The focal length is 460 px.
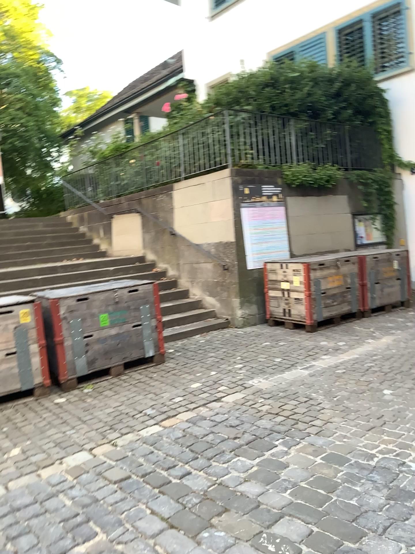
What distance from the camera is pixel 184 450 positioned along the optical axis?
3061 millimetres

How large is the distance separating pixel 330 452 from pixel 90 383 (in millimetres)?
2821

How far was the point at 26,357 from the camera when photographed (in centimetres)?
441

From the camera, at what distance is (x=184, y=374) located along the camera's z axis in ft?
15.8

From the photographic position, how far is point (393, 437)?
2.84 meters

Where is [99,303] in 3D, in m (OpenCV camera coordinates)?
(-1.14, 0.34, 4.88)

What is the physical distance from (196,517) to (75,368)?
2791 millimetres

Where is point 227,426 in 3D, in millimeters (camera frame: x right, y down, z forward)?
(150, 1140, 3379)

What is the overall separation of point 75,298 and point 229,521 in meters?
3.09

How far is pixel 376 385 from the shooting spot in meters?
3.85

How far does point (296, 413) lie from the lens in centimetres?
347

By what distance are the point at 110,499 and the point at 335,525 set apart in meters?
1.22

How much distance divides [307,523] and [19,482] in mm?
1842

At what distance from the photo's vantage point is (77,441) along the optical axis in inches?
136

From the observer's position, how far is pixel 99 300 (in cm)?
488

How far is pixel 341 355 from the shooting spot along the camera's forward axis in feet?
16.0

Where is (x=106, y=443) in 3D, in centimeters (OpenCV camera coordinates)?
(-73, 125, 333)
